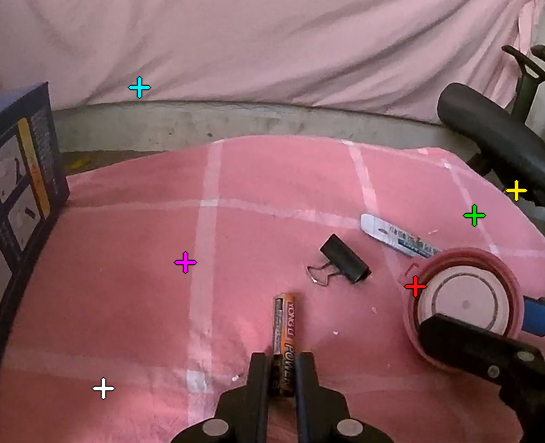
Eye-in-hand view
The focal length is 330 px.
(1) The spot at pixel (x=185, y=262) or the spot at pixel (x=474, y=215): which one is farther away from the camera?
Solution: the spot at pixel (x=474, y=215)
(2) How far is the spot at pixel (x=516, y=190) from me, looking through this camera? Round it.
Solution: roughly 62 cm
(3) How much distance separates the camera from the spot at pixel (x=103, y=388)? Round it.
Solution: roughly 9 cm
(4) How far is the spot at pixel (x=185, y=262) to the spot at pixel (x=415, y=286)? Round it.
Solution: roughly 10 cm
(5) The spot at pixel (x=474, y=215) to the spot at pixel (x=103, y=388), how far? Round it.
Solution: roughly 27 cm
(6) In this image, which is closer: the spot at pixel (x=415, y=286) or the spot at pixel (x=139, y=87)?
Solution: the spot at pixel (x=415, y=286)
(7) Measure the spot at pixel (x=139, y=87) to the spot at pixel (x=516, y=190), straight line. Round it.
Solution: roughly 104 cm
